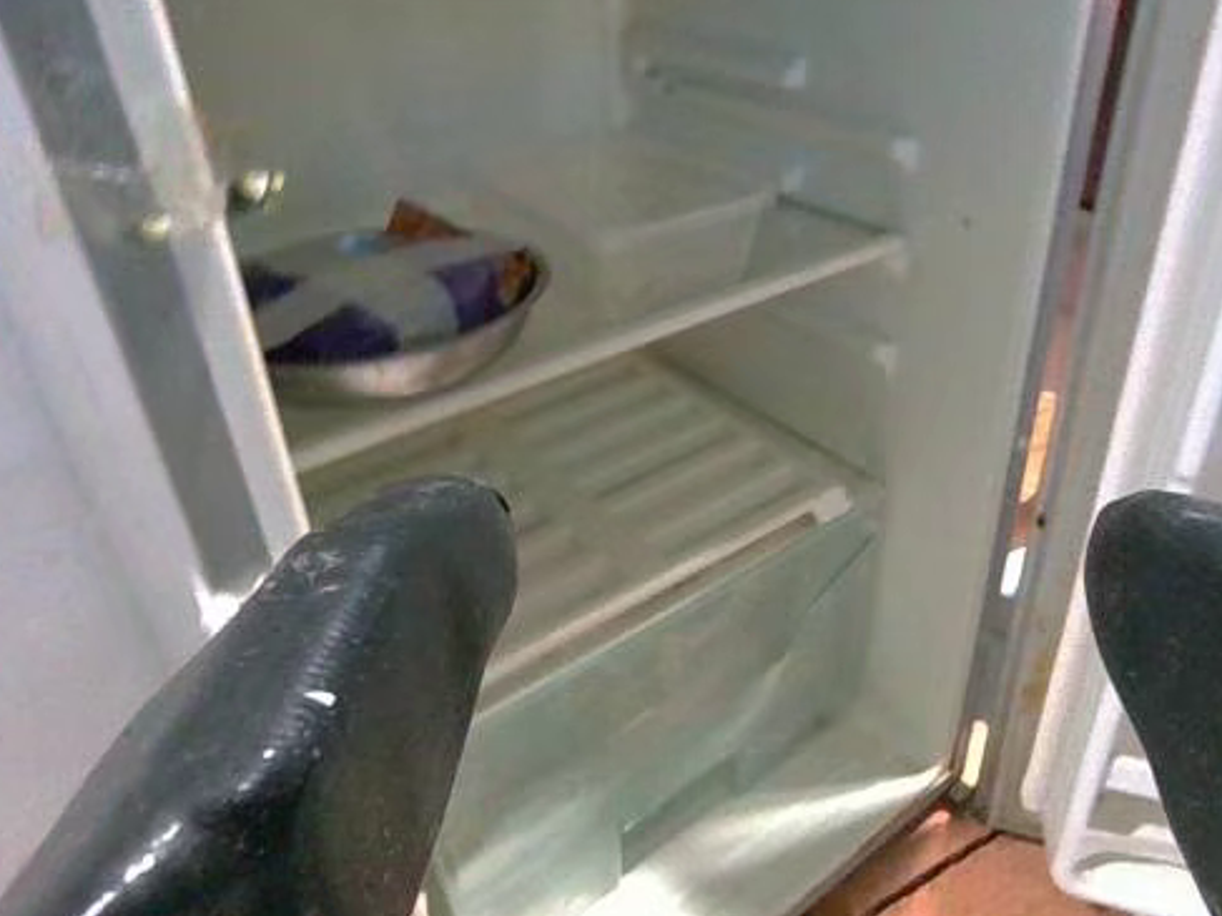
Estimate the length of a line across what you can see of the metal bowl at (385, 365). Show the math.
Actual size ≈ 10.3 cm
Opposite edges: (300, 398), (528, 311)
Size in the image = √((528 − 300)² + (398 − 311)²) = 244 px
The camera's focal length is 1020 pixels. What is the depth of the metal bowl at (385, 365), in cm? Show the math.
Depth = focal length × actual size / size in the image = 1020 × 10.3 / 244 = 43.1 cm
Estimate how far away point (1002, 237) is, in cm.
56.1
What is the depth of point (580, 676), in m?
0.564
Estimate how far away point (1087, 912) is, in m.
0.748
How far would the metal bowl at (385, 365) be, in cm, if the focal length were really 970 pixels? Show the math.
Depth = focal length × actual size / size in the image = 970 × 10.3 / 244 = 40.9 cm
